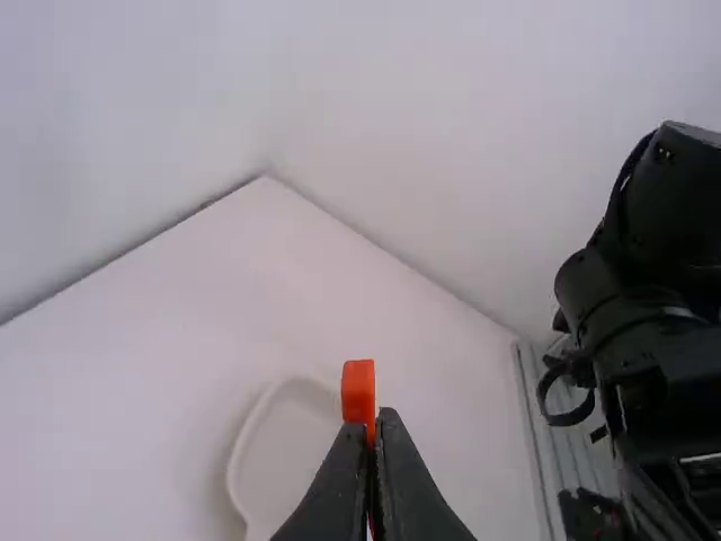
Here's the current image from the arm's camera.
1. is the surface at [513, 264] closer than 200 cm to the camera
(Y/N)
Y.
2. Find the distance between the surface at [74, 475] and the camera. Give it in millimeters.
Roughly 357 mm.
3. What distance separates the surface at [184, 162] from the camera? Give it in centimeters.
Looks like 62.6 cm.
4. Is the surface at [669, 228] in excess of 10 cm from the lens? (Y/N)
Y.
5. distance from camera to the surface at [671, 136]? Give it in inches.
Maybe 7.8 in.
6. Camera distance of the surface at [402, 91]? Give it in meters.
The camera is 0.859 m from the surface at [402, 91].
